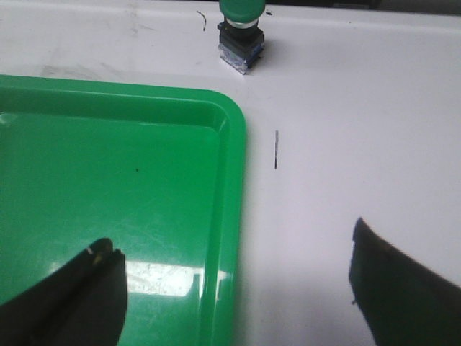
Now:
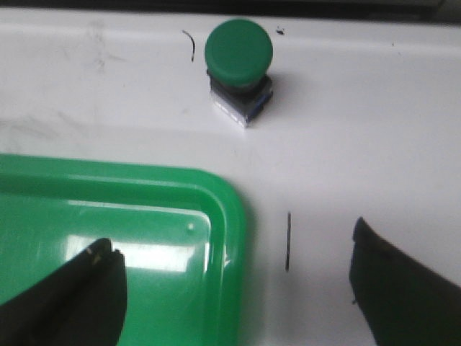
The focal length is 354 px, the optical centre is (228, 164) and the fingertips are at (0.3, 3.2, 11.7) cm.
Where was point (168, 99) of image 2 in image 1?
[185, 55]
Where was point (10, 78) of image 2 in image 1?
[64, 40]
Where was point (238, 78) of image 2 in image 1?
[242, 17]
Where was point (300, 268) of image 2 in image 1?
[285, 168]
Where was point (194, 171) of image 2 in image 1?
[206, 91]
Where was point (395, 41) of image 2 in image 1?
[351, 20]
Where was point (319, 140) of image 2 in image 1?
[299, 83]
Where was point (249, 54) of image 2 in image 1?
[250, 4]
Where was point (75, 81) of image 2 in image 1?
[115, 42]
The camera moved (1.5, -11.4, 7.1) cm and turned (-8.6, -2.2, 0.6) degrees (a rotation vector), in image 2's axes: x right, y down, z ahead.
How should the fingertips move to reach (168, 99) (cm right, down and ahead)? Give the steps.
In image 1: (185, 55)
Lens distortion: small
With the camera's turn undone = (185, 55) rotated by (8.6, 2.2, -0.6) degrees = (195, -5)
Parallax in y = -5 − 99 = -104 px
Pixels from centre = -5 − 164 = -169 px
Depth = (focal length × move down − pixels from centre × move ahead) ÷ parallax = (354 × (-11.4) − (-169) × 7.1) ÷ (-104) = (-4035.6 − (-1199.9)) ÷ (-104) = -2835.7 ÷ (-104) = 27.3 cm
Right of the camera = (x − centre x) × depth ÷ focal length = (168 − 228) × 27.3 ÷ 354 = -4.6 cm
Down from the camera = (y − centre y) × depth ÷ focal length = (99 − 164) × 27.3 ÷ 354 = -5.0 cm
Offset = (right, down, depth) − fingertips = (-4.6, -5.0, 27.3) − (0.3, 3.2, 11.7) = (-4.9, -8.2, 15.6) cm
Is that point where the fingertips would close? no
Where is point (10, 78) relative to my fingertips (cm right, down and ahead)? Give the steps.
In image 1: (64, 40)
Lens distortion: small
With the camera's turn undone = (64, 40) rotated by (8.6, 2.2, -0.6) degrees = (68, -19)
Parallax in y = -19 − 78 = -97 px
Pixels from centre = -19 − 164 = -183 px
Depth = (focal length × move down − pixels from centre × move ahead) ÷ parallax = (354 × (-11.4) − (-183) × 7.1) ÷ (-97) = (-4035.6 − (-1299.3)) ÷ (-97) = -2736.3 ÷ (-97) = 28.2 cm
Right of the camera ≈ -17.2 cm
Down from the camera ≈ -6.7 cm
Offset = (right, down, depth) − fingertips = (-17.2, -6.7, 28.2) − (0.3, 3.2, 11.7) = (-17.5, -9.9, 16.5) cm
Is that point where the fingertips would close? no
